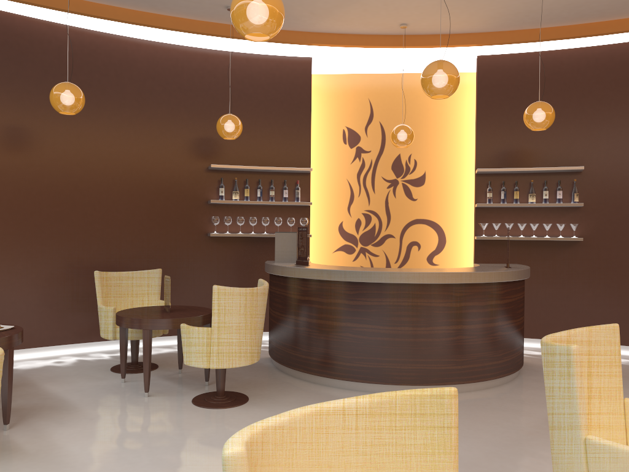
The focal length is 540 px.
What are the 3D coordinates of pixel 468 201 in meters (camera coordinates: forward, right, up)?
(7.96, 2.26, 0.50)

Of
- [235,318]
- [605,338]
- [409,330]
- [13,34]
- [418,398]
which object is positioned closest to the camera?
[418,398]

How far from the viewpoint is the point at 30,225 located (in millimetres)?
6095

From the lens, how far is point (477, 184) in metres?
7.20

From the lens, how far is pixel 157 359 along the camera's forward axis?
19.9ft

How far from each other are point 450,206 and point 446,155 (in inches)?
29.5

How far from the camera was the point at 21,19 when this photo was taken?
601cm

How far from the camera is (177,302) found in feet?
22.8

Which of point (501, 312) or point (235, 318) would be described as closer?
point (235, 318)

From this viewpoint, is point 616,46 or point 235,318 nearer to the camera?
point 235,318

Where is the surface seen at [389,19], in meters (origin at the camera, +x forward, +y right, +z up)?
(6.53, 0.90, 2.59)

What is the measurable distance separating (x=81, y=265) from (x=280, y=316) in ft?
8.47

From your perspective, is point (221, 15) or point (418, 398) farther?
point (221, 15)

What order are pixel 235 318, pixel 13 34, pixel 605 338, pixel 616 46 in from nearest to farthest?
pixel 605 338
pixel 235 318
pixel 13 34
pixel 616 46

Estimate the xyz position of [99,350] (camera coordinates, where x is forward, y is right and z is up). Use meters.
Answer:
(6.49, -2.57, -1.37)

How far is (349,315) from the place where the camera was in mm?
4950

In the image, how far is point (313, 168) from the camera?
321 inches

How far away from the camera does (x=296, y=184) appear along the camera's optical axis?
7.21 m

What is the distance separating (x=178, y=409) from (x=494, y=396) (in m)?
2.74

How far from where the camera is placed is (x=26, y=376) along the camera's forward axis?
532 centimetres

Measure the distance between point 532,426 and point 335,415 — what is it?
324 cm

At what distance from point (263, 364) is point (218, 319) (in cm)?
181

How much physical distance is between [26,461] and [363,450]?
283 centimetres
